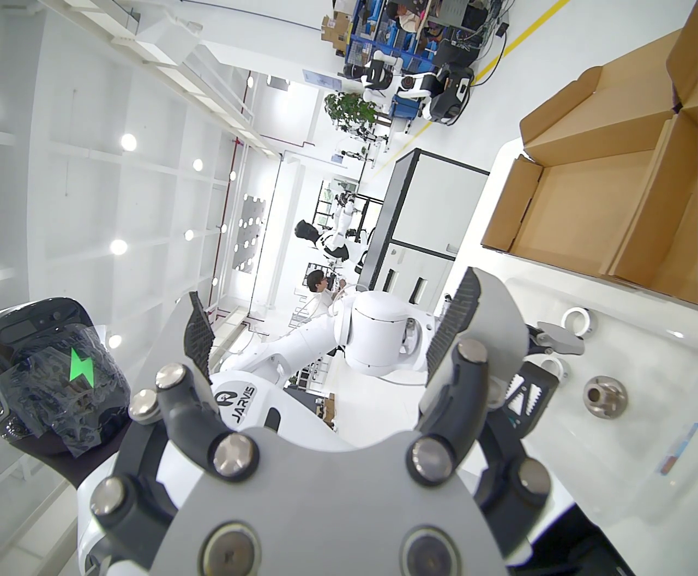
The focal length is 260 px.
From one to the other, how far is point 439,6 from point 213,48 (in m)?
3.027

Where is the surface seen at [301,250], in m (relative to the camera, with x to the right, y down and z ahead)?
(-0.854, -0.803, 6.462)

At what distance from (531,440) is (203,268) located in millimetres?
6321

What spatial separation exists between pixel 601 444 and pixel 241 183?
683.9 centimetres

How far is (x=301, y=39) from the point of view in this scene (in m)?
3.296

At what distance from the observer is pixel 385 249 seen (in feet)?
3.667

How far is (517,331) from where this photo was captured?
0.258 feet

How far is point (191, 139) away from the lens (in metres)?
4.422

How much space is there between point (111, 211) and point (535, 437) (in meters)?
4.468

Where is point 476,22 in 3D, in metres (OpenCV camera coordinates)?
(1.724, -3.171, 2.857)

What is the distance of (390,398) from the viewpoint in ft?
10.133

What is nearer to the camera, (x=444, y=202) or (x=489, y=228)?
(x=489, y=228)

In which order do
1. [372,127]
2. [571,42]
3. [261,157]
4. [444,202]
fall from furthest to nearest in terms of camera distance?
[261,157] > [372,127] > [571,42] > [444,202]

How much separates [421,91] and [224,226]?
16.028 ft

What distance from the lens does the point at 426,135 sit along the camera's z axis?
12.971ft

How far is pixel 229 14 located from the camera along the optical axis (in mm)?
3152

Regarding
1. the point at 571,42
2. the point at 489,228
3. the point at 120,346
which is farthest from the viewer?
the point at 120,346

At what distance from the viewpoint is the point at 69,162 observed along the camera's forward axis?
262.7cm

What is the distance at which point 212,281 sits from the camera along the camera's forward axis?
623.9 centimetres

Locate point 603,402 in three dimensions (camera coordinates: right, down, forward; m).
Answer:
(0.350, 0.154, 0.309)

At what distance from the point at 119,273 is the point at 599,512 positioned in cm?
476.1

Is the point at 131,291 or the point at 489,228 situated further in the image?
the point at 131,291

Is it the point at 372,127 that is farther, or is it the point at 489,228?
the point at 372,127
